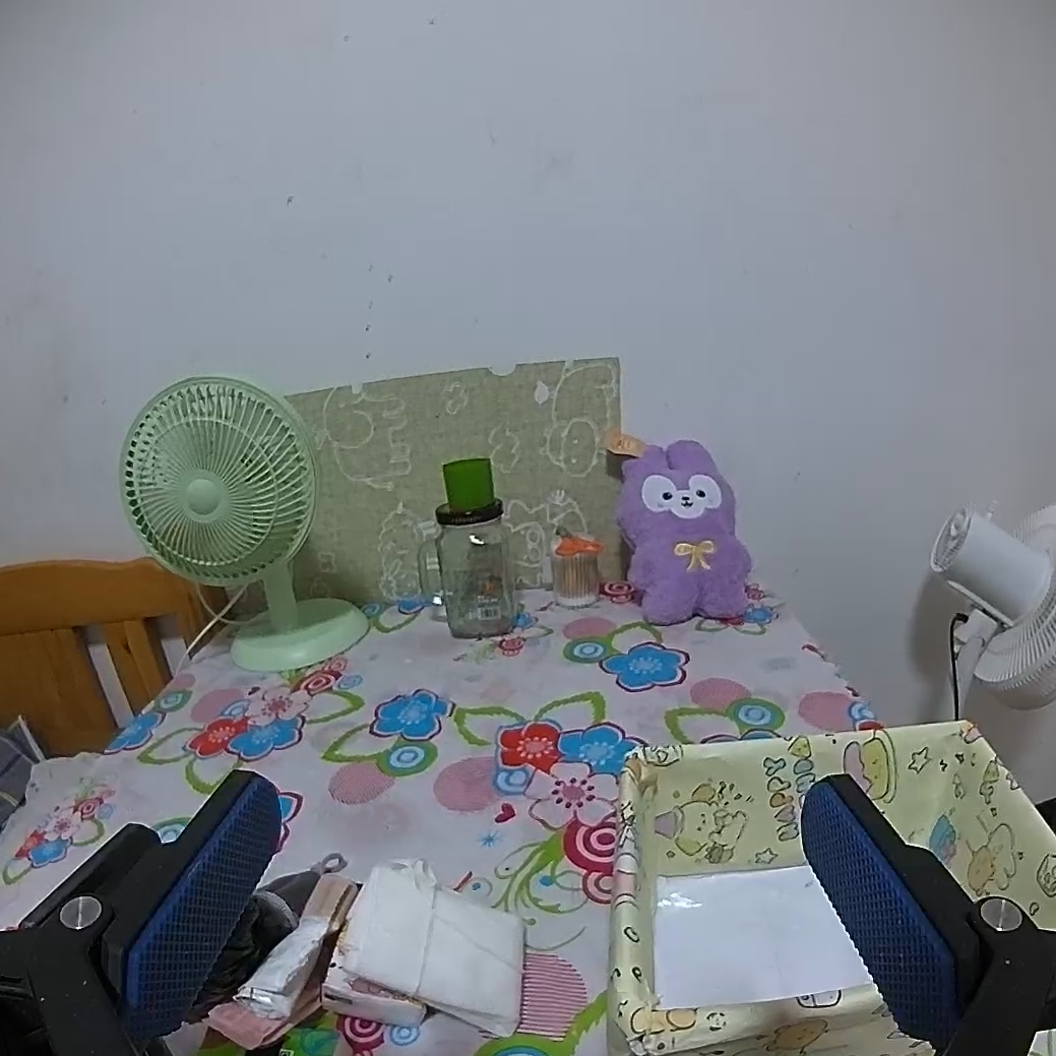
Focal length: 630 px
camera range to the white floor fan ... 606 millimetres.
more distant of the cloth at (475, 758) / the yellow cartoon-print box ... The cloth.
